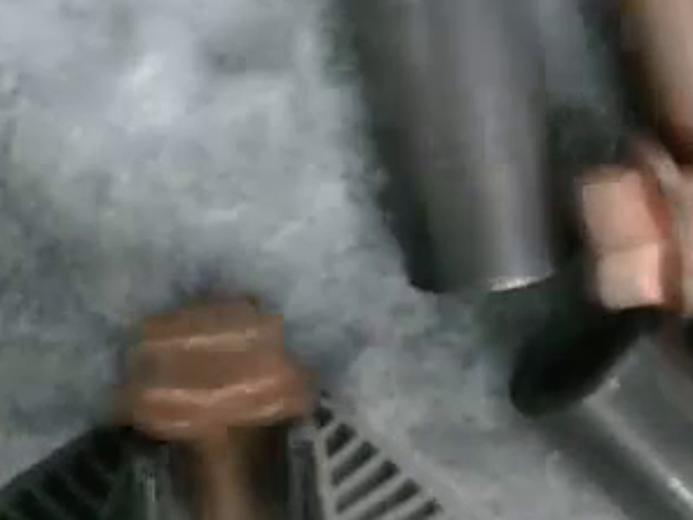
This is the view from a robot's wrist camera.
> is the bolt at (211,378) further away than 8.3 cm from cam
yep
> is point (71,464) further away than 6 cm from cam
yep
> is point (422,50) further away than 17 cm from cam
nope
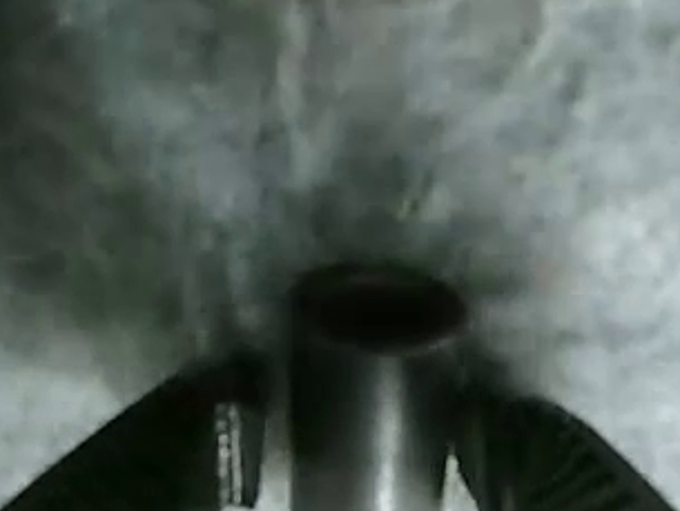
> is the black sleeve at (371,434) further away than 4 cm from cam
yep
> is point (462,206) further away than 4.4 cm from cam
yep
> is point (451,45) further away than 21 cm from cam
nope
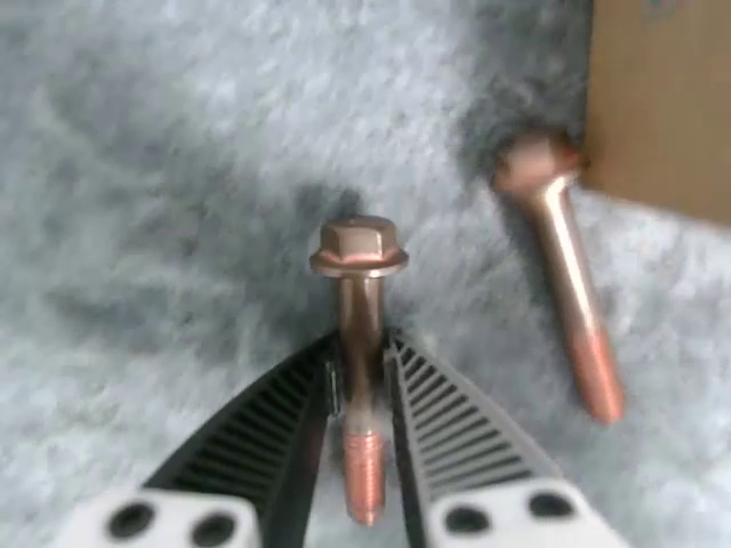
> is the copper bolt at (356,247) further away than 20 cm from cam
nope
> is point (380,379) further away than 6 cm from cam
yep
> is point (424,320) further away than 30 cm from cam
nope
